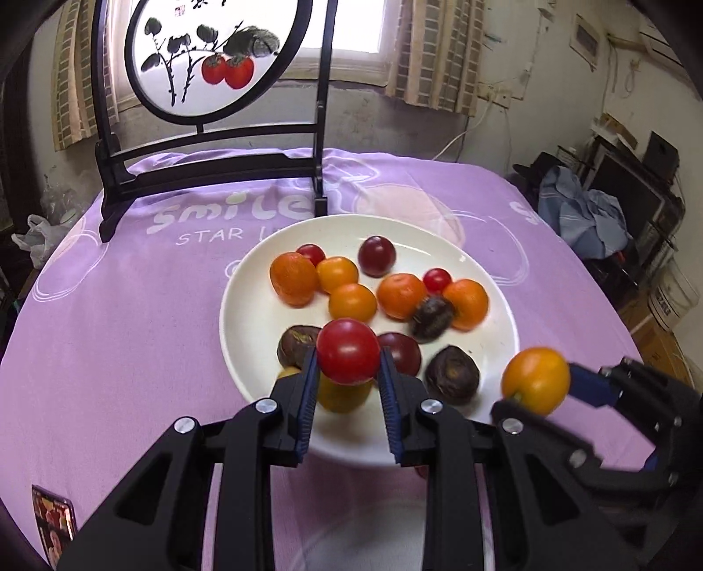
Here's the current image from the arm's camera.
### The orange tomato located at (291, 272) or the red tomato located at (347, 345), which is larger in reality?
The orange tomato

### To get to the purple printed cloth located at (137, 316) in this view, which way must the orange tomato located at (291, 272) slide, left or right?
Left

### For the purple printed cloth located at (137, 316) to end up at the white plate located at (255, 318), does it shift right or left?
Right

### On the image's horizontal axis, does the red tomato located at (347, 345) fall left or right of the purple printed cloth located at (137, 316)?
Right

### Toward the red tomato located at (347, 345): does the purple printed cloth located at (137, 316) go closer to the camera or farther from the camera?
Closer

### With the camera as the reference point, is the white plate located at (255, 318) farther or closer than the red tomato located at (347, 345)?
Farther

